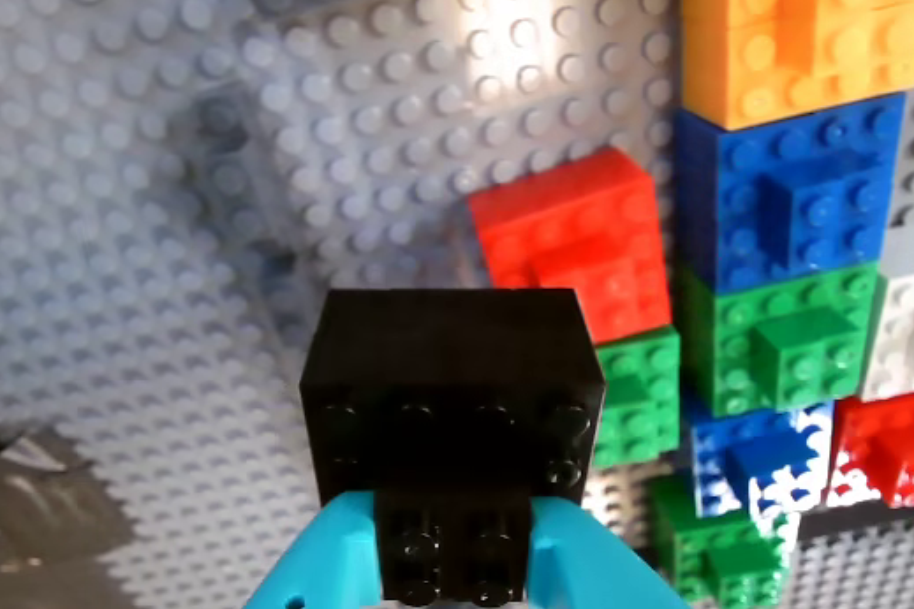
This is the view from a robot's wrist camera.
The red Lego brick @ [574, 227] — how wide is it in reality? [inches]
roughly 1.2 inches
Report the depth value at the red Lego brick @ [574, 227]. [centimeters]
Roughly 10.5 centimeters from the viewpoint.
